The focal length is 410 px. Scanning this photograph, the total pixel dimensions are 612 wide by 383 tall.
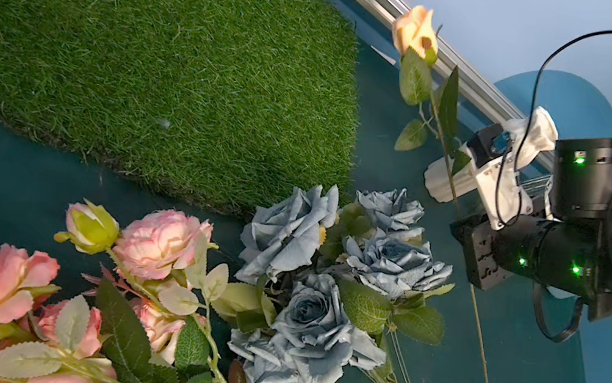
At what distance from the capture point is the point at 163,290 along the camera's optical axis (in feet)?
0.937

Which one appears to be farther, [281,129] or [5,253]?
[281,129]

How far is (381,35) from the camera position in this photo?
1.909 feet

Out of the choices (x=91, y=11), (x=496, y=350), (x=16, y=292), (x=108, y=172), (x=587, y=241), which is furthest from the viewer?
(x=496, y=350)

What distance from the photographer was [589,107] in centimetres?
65.3

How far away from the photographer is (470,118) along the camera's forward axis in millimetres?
669

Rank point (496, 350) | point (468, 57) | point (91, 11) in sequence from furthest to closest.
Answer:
1. point (468, 57)
2. point (496, 350)
3. point (91, 11)

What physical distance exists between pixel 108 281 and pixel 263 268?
10.2 centimetres

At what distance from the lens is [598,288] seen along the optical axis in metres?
0.276

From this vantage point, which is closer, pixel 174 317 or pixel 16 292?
pixel 16 292

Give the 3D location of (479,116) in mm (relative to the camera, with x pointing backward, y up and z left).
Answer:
(-659, 115, -293)

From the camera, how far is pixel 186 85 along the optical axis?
0.401 metres

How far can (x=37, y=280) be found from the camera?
0.233 m

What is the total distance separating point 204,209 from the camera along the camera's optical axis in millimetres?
380

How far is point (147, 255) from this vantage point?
0.282m

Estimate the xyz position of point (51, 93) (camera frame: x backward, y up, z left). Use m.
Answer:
(-0.343, 0.064, 0.182)

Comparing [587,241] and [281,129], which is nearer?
[587,241]

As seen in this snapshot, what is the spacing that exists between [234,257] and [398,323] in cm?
16.1

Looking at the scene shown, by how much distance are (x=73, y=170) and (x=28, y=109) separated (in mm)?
46

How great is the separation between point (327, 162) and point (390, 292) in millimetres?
193

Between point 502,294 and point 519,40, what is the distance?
36.0cm

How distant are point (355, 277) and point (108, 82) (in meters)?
0.245

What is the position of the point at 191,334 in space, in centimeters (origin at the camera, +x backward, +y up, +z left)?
(-29.7, -9.5, 7.7)
